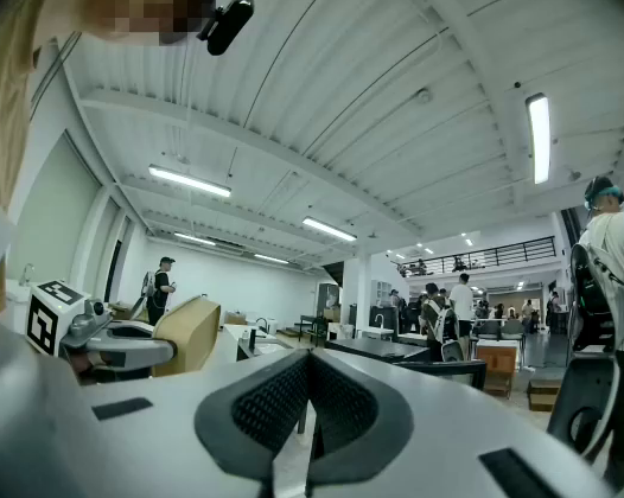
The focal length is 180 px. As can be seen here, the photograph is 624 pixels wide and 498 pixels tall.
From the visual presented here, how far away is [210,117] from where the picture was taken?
1.54 m

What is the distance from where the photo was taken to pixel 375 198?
2742mm

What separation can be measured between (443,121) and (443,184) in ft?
3.47

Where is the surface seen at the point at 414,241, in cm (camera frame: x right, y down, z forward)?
(232.8, -19.2, 376.4)

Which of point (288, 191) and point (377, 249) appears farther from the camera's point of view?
point (377, 249)

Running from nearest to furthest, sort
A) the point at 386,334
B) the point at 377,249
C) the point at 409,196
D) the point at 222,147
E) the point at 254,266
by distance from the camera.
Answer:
1. the point at 222,147
2. the point at 409,196
3. the point at 386,334
4. the point at 377,249
5. the point at 254,266

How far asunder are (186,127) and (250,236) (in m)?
3.63

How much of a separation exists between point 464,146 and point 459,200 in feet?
3.59

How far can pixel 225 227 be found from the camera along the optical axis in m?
4.46

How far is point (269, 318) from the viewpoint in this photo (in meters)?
5.21

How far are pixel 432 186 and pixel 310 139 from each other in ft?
6.00

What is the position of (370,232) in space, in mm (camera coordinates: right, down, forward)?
(1354, -377, 4036)

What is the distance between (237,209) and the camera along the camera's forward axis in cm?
348.8

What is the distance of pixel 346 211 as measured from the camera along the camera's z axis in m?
3.28

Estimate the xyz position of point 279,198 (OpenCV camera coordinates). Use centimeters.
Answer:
(-57.1, -88.9, 308.2)

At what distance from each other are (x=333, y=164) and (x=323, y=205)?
104.0 cm

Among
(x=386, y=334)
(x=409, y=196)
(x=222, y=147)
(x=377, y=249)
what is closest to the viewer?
(x=222, y=147)

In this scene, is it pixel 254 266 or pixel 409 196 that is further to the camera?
pixel 254 266

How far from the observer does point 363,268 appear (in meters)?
4.42

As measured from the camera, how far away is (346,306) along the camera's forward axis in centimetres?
475.7

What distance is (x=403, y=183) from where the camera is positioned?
232.4cm

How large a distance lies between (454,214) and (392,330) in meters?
2.76
